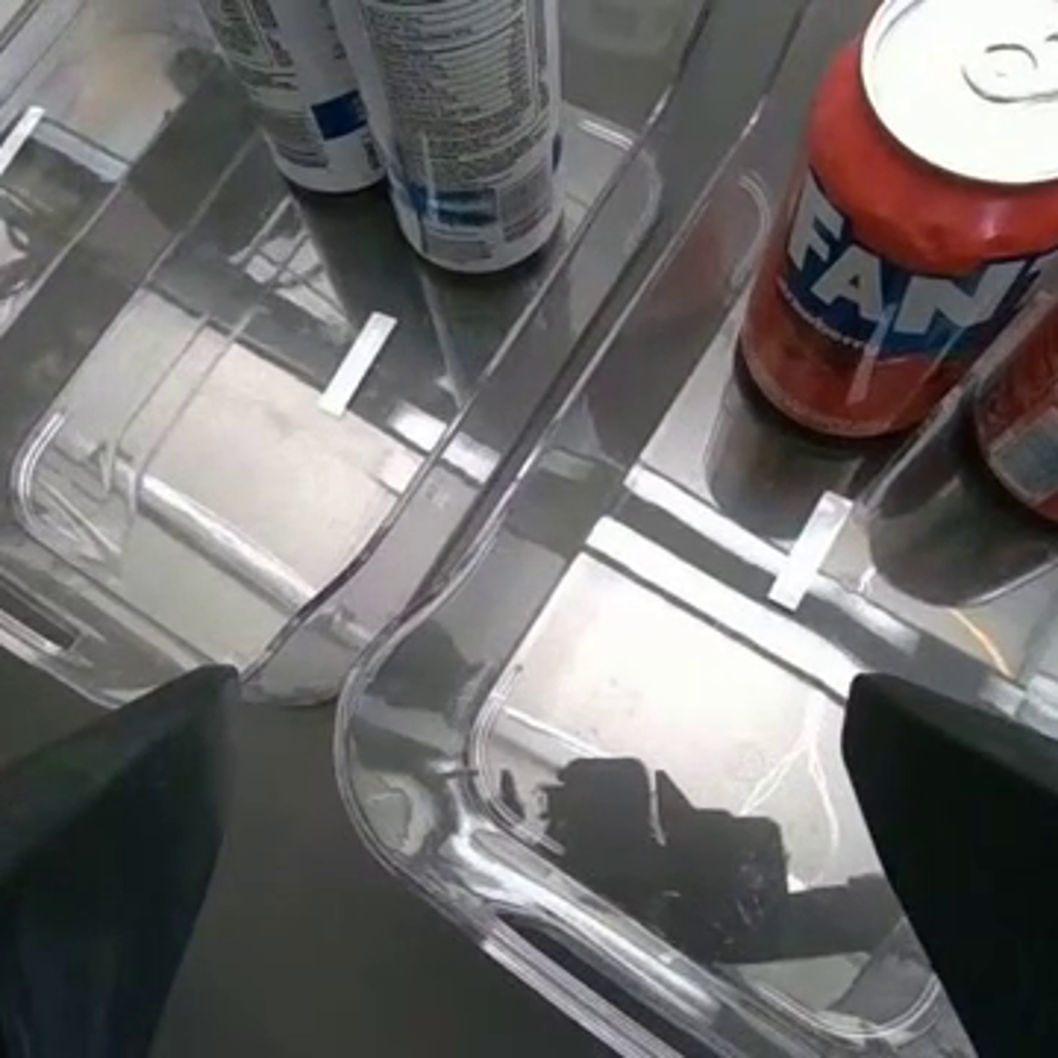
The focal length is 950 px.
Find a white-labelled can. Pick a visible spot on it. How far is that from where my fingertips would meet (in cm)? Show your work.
Where the fingertips would meet: at (547, 696), depth ≈ 10.9 cm
White-labelled can: at (456, 57), depth ≈ 23.2 cm
Ahead = object depth - fingertip depth = 23.2 - 10.9 = 12.3 cm
Right of the fingertips ≈ -1.0 cm
Down from the fingertips ≈ -13.5 cm
Total distance = √(ahead² + right² + down²) = √(12.3² + (-1.0)² + (-13.5)²) = 18.3 cm
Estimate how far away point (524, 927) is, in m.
0.178
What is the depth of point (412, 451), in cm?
31.5
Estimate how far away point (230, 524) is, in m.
0.317
